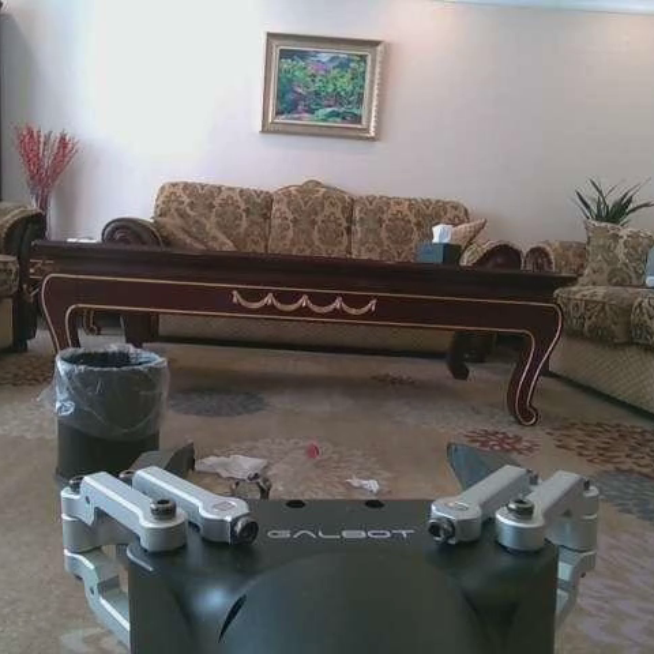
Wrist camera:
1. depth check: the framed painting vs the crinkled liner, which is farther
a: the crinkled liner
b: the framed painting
b: the framed painting
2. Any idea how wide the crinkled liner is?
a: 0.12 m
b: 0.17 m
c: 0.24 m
c: 0.24 m
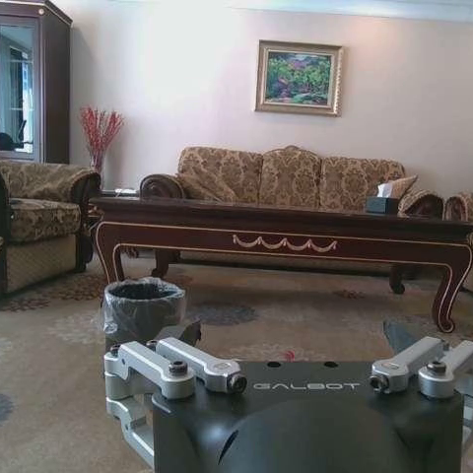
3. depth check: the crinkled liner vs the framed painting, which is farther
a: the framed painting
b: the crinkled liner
a: the framed painting
